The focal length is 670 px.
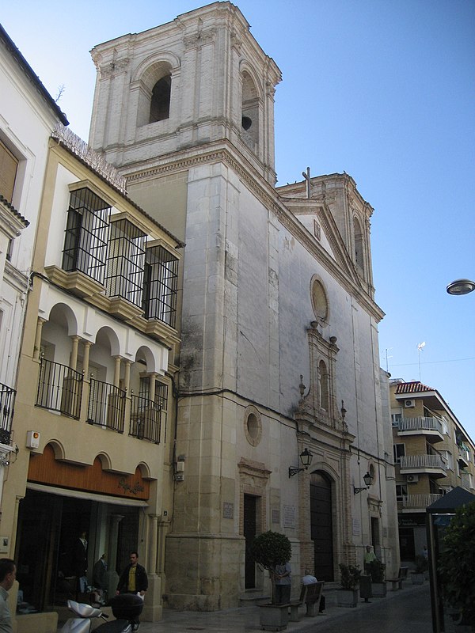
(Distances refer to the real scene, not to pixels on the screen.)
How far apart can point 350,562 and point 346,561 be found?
292 mm

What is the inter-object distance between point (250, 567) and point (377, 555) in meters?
12.6

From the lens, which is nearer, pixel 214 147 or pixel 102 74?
pixel 214 147

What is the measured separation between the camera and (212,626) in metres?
13.6

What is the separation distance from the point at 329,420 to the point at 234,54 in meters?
13.9

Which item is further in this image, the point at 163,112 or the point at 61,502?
the point at 163,112

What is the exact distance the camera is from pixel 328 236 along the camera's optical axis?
30.2 meters

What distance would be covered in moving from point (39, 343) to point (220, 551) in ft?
24.3

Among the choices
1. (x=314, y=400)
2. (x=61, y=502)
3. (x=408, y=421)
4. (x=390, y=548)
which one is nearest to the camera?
(x=61, y=502)

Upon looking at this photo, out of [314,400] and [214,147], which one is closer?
[214,147]

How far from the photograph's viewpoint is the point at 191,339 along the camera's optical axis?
61.7ft

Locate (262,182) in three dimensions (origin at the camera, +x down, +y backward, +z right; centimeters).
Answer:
(-464, -2306, 86)

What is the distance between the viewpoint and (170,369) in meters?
18.1

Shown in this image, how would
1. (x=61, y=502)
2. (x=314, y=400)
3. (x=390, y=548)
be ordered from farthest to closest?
(x=390, y=548) > (x=314, y=400) > (x=61, y=502)

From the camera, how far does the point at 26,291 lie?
12.6m

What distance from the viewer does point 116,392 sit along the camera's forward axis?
1481 cm

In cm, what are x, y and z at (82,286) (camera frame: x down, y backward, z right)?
(-61, -1371, -318)

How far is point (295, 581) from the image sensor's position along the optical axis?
20.7 m

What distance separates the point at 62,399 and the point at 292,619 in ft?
23.5

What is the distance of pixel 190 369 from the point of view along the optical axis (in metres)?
18.5

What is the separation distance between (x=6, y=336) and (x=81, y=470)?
3343 mm

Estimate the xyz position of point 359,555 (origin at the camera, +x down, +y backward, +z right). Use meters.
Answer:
(9.50, -26.56, 4.87)

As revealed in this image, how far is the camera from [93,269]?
14828mm
